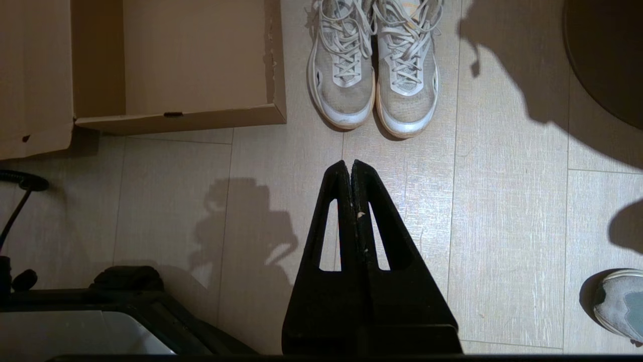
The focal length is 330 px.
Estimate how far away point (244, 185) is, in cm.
59.8
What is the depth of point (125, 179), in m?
0.607
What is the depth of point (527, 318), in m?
0.571
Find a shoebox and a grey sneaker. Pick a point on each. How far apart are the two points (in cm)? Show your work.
Shoebox: at (121, 67), depth ≈ 60.8 cm
Grey sneaker: at (619, 293), depth ≈ 52.1 cm
Difference across the image ≈ 95.1 cm
Depth difference = 60.8 − 52.1 = 8.7 cm
Distance = √(difference across the image² + depth difference²) = √(95.1² + 8.7²) = 95.5 cm
